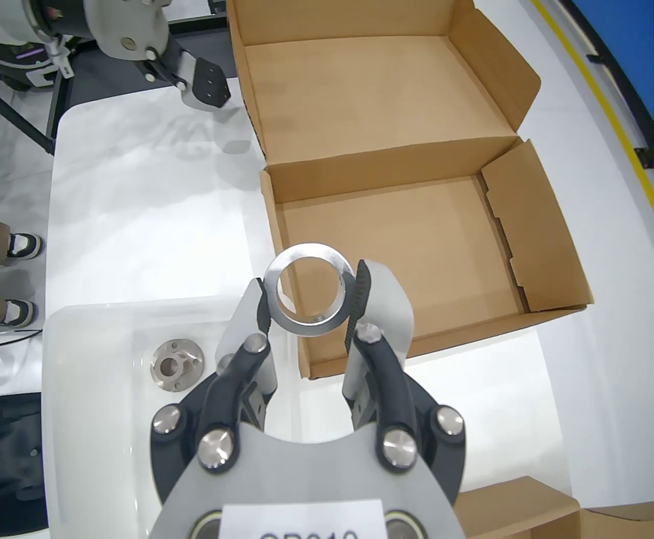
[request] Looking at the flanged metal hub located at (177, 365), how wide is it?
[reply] I'd estimate 2 in.
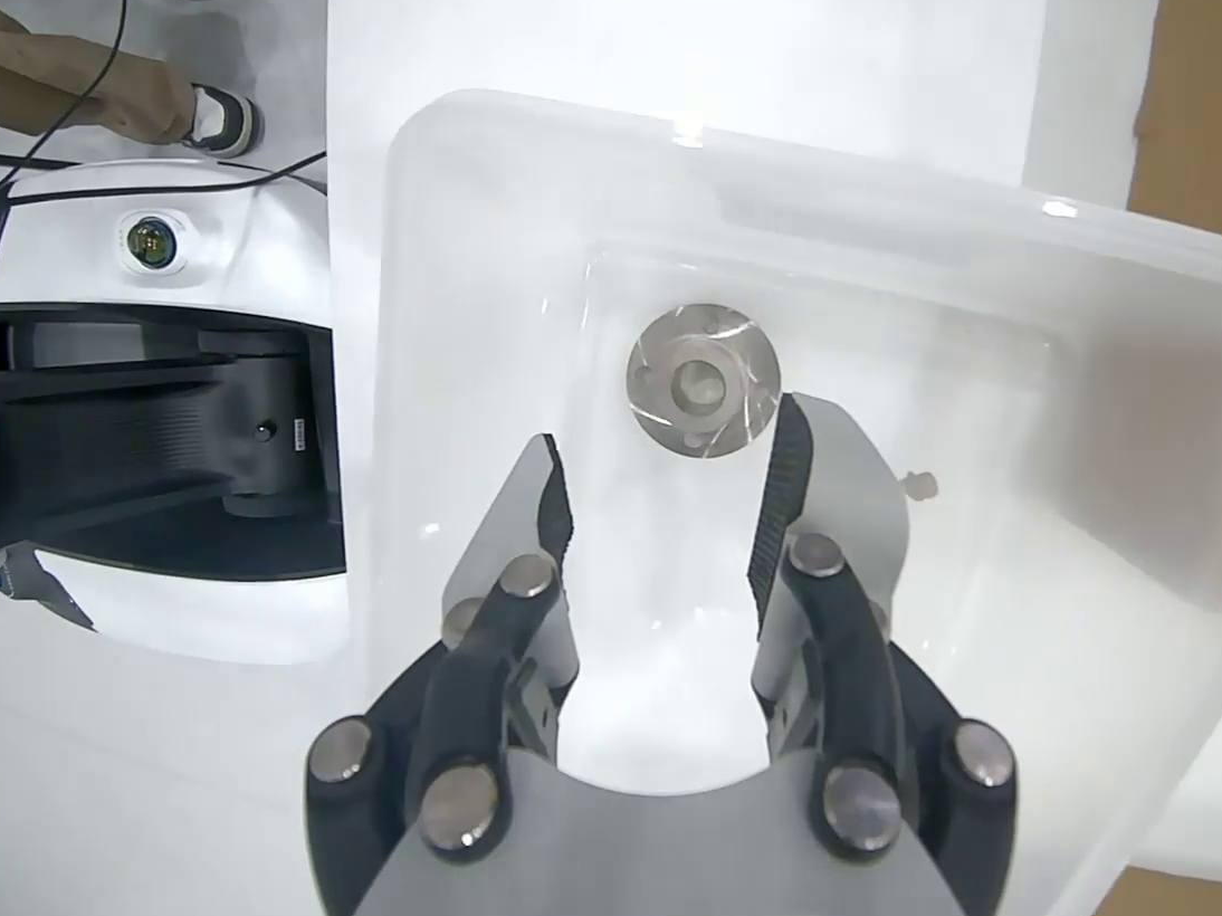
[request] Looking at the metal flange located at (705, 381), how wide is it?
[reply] I'd estimate 2 in.
